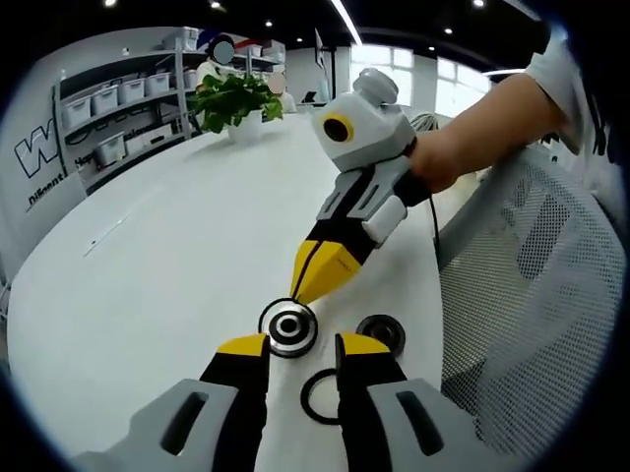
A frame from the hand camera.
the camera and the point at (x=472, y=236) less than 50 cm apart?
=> Yes.
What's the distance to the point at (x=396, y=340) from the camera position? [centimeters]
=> 13.9 cm.
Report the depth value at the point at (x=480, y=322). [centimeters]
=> 14.5 cm.
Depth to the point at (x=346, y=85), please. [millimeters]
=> 3700 mm.
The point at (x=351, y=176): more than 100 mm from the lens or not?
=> Yes.
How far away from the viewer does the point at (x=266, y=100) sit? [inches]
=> 24.2 in.
